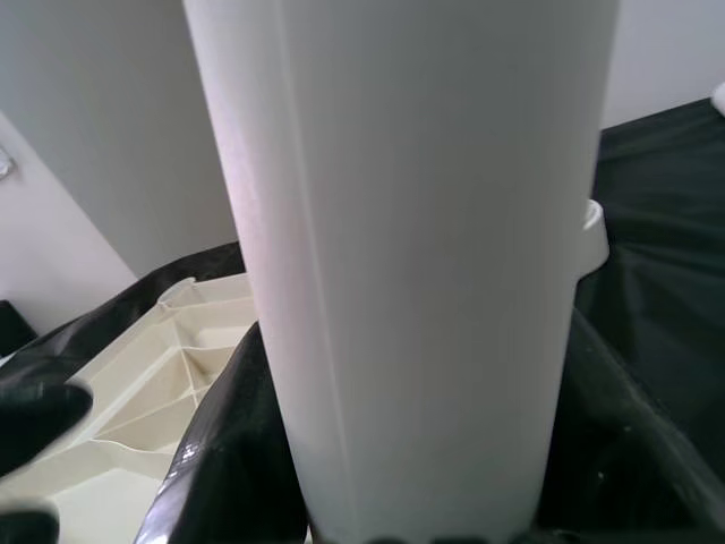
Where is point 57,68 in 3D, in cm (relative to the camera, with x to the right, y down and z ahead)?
(-55.5, -35.5, 82.9)

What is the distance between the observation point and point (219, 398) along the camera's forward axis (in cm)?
6.1

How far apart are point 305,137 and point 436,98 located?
0.045 feet

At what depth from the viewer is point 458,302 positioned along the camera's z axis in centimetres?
5.4

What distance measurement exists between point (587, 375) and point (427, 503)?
1.02 inches

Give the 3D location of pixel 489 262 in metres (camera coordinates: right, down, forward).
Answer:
(0.015, 0.000, 0.053)

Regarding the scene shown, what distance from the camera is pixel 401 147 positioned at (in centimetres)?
4.7

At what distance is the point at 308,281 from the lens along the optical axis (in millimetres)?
55

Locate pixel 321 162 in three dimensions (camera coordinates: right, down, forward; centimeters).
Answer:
(-0.5, -1.1, 4.8)

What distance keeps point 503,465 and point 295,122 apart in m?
0.05

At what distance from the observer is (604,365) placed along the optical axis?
6.1 centimetres

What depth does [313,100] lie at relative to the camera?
0.05 m

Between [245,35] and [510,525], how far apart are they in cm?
6.5

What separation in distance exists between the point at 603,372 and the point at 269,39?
5.6 cm

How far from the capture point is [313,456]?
0.06 meters

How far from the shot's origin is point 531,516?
0.06 m

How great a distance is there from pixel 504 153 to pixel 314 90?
0.02 meters

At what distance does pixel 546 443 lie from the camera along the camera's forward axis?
0.190ft
